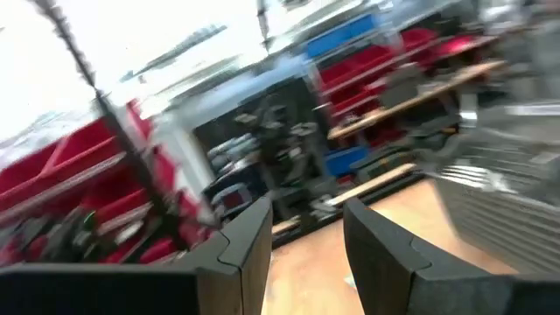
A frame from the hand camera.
| camera depth of point (380, 223) (mm) | 81 |
| point (174, 126) distance from viewpoint (mm) | 4747 |
| farther of point (342, 286) and point (527, 248) | point (342, 286) |
| point (126, 238) z distance from camera (mm) | 956 |
| distance point (174, 126) to point (342, 286) (mm) | 4701 |
| depth at point (202, 57) (mm) | 4523 |
| point (185, 63) camera depth (mm) | 4562 |
| measured distance point (185, 63) to point (527, 248) (mm) | 4895 |
